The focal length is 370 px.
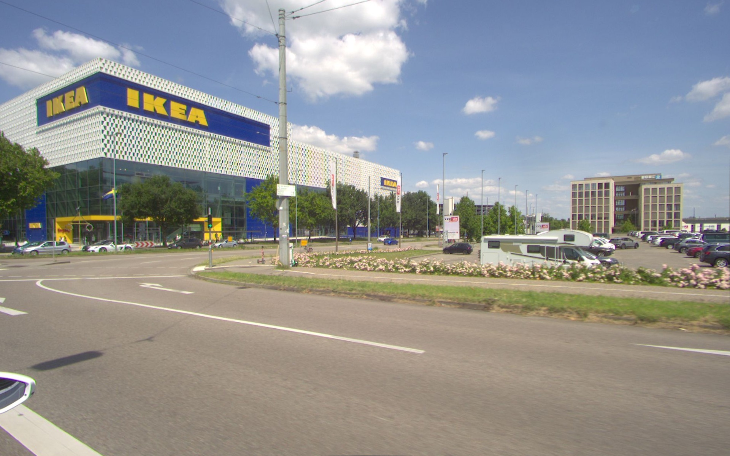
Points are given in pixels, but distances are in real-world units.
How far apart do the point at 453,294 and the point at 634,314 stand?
11.4ft

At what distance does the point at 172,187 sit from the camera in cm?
6010

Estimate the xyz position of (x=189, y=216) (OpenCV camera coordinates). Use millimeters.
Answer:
(-28077, -2839, 59467)

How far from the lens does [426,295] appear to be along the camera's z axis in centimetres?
881

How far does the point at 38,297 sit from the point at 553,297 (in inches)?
512

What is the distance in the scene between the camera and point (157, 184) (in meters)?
56.1

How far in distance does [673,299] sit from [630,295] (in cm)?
91

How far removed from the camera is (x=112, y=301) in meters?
9.14

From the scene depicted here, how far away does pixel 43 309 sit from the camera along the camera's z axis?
8147 millimetres

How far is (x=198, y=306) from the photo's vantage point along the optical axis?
8373mm

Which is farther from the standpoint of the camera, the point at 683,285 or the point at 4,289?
the point at 4,289

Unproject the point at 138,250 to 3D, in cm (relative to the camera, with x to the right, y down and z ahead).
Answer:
(-2483, 167, 4088)

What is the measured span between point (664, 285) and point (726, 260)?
2528cm

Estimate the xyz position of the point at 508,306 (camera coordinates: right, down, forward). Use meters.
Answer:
(2.94, 1.41, 7.69)

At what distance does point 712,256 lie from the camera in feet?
92.3

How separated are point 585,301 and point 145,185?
63.4m

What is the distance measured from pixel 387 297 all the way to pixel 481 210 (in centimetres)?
6307

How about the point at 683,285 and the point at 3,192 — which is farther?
the point at 3,192

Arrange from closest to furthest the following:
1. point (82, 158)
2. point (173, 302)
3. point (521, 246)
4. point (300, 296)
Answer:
point (173, 302) → point (300, 296) → point (521, 246) → point (82, 158)

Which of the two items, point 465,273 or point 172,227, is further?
point 172,227

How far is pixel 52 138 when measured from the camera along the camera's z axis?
77759 mm

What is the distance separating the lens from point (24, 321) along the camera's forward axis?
685cm

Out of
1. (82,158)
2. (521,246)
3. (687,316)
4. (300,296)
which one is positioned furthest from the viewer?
(82,158)
